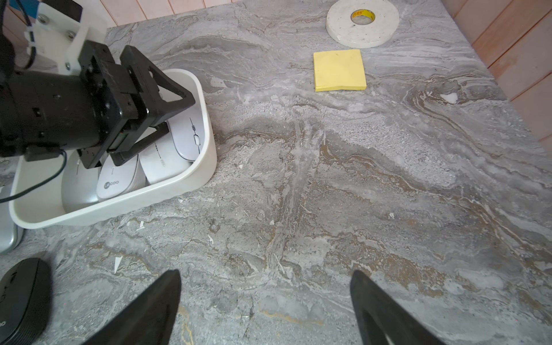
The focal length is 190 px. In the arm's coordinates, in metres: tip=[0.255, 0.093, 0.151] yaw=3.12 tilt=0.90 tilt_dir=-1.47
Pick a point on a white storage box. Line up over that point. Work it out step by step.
White storage box: at (37, 211)
Where the gripper would land: (283, 271)
Offset right in the image ≈ -0.301 m
Offset up in the image ≈ 0.060 m
Image right, in the arm's axes = (cos(yaw), sin(yaw)) = (cos(3.12), sin(3.12)) = (-1.000, 0.022)
Image up, in the arm's axes = (-sin(yaw), cos(yaw)) = (-0.022, -1.000)
Move = offset right × image right + offset up × image up = -0.301 × (-1.000, 0.022) + 0.060 × (-0.022, -1.000) = (0.300, -0.067) m
New position = tip + move = (0.255, 0.093) + (0.300, -0.067) = (0.555, 0.026) m
Length of the move = √(0.300² + (-0.067)²) = 0.307 m
Already lined up (within 0.02 m)? 0.307 ≥ 0.02, so no
